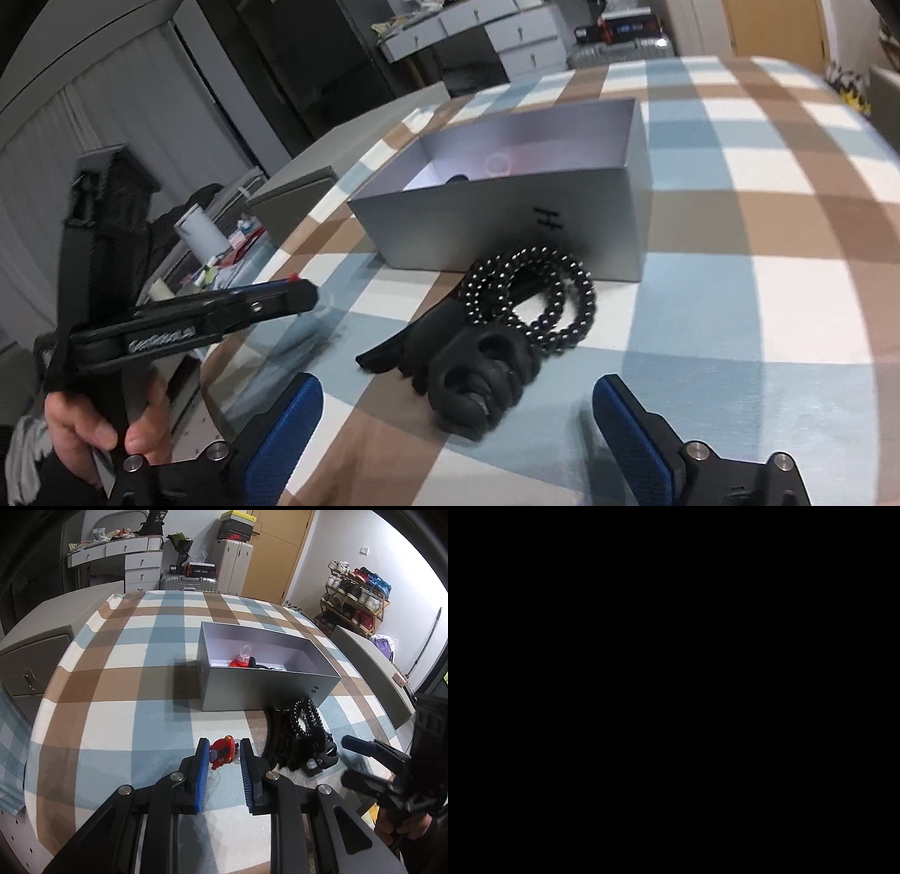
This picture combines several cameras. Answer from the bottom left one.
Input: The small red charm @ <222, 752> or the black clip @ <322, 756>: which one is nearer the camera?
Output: small red charm
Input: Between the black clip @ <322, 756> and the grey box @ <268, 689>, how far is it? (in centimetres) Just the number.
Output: 9.5
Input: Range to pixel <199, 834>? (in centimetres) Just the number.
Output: 11.1
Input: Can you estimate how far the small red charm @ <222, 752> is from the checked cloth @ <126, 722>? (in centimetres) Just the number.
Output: 11.5
